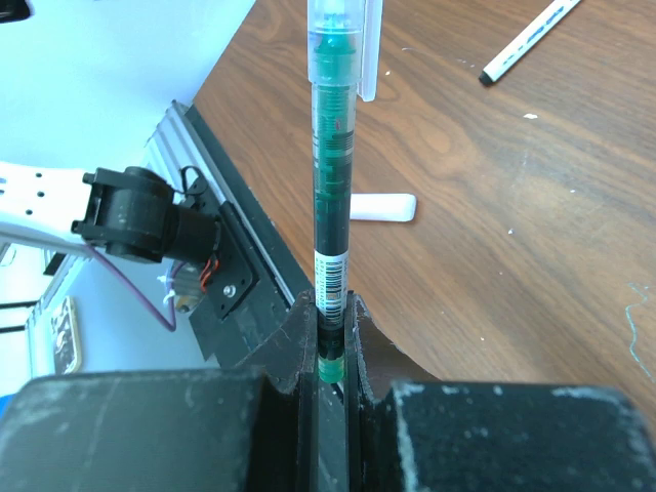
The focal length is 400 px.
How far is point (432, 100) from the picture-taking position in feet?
1.15

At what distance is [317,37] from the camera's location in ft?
0.26

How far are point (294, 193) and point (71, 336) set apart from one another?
0.50 m

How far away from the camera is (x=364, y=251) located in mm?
361

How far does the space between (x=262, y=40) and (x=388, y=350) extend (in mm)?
553

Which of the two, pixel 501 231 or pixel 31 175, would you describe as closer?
pixel 501 231

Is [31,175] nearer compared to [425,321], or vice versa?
[425,321]

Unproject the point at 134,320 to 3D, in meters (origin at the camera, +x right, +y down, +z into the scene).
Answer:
(-0.287, 0.097, 0.571)

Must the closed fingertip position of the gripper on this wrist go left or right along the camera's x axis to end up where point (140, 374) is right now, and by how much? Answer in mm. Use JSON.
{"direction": "left", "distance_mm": 16}

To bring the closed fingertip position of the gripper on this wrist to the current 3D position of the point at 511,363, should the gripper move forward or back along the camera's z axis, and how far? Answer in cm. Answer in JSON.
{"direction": "forward", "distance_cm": 11.8}

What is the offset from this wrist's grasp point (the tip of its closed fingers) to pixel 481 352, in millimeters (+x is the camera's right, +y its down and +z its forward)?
(103, 52, 132)

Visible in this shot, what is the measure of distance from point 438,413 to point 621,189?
0.28 m

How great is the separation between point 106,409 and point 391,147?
1.177 ft

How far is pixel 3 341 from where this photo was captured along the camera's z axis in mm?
1743

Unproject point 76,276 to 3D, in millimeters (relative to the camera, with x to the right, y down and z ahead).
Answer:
(-475, 44, 730)

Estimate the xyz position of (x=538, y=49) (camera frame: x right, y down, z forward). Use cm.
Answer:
(15.4, -15.4, 30.2)

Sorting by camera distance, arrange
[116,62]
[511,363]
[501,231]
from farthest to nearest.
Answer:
[116,62], [501,231], [511,363]

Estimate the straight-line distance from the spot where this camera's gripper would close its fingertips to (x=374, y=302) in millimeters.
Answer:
198

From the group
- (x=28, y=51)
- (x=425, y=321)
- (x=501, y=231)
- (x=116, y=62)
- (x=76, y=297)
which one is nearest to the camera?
(x=501, y=231)

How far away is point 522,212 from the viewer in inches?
11.20

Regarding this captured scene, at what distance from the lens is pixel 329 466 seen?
327 mm

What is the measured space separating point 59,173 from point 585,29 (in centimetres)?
44.3

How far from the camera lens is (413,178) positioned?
34.6 centimetres

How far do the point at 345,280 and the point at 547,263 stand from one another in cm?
20.3

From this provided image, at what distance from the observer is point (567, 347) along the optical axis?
0.25m

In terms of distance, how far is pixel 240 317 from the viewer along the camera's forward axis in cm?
43.6
